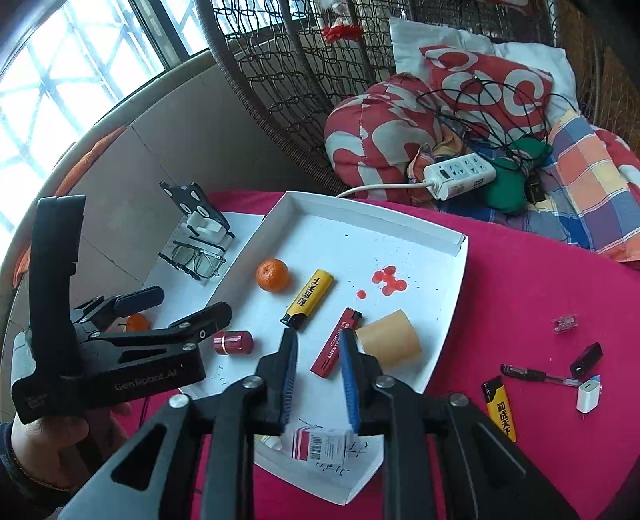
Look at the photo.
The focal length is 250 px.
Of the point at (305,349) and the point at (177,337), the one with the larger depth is the point at (305,349).
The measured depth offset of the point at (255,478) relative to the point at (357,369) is 4.6 inches.
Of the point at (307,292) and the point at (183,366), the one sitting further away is the point at (307,292).
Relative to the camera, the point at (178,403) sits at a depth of 2.4 inches.
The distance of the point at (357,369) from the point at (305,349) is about 7.6 inches.
